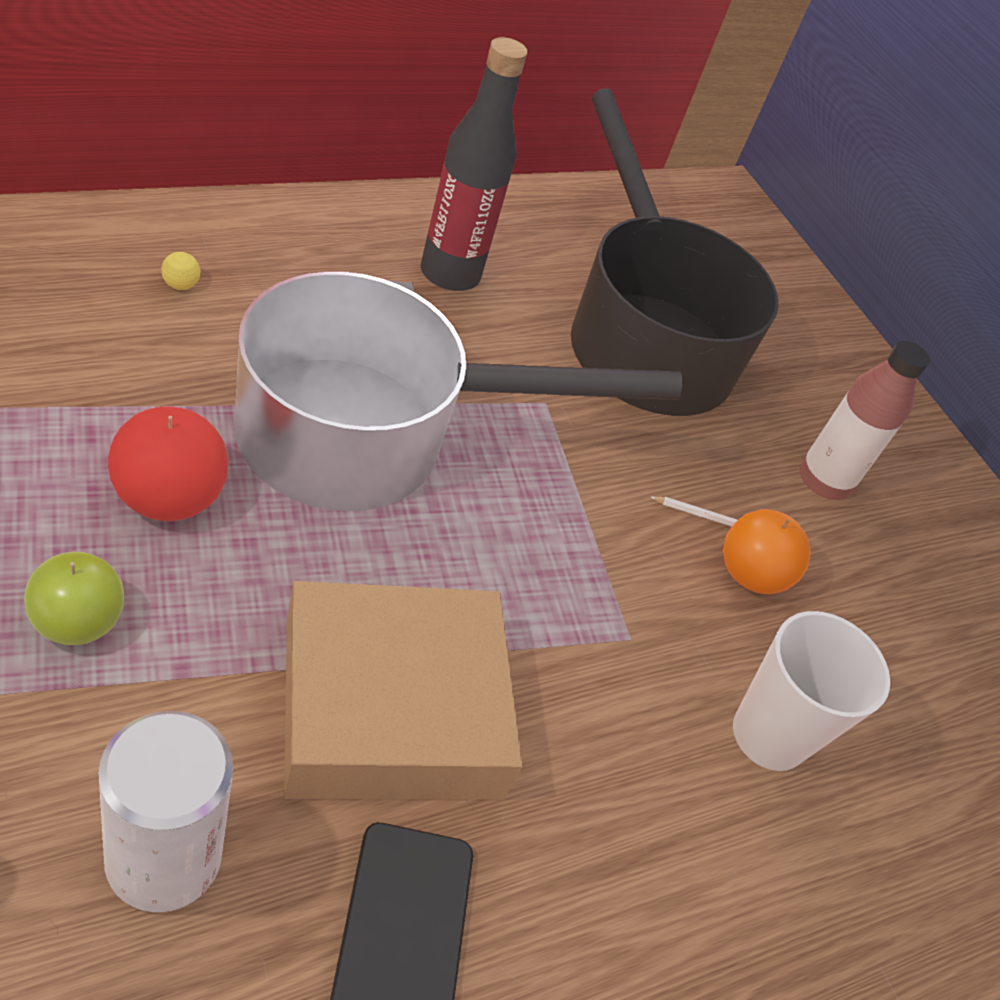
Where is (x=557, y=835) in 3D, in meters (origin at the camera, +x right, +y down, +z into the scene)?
(0.038, 0.219, 0.734)

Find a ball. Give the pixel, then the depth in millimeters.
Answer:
(180, 270), 951 millimeters

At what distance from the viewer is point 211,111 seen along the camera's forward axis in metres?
1.191

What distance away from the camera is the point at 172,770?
0.572m

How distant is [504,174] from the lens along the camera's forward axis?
97.6cm

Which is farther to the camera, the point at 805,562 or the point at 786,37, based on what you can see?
the point at 786,37

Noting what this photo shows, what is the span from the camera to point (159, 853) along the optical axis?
0.578m

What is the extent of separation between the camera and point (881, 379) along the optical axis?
3.008 feet

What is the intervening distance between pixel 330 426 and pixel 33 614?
0.229 meters

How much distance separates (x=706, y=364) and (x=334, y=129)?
0.556 m

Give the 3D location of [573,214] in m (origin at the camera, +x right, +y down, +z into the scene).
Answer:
(0.078, -0.302, 1.191)

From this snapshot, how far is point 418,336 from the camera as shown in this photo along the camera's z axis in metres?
0.917

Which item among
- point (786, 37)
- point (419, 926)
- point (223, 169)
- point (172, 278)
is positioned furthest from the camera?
point (786, 37)

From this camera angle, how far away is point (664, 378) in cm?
86.1

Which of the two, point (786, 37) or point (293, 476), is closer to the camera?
point (293, 476)

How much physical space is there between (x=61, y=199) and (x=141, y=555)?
40.6cm

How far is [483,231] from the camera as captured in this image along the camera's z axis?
1.017 metres

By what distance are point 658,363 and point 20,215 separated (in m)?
0.574
